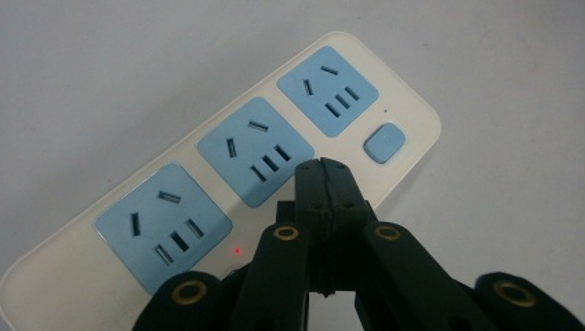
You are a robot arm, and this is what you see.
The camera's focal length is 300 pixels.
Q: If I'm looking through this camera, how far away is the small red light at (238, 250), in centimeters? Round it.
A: 11
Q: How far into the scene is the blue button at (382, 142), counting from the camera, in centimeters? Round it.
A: 12
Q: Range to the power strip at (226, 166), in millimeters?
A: 113
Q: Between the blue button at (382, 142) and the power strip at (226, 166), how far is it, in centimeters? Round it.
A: 6
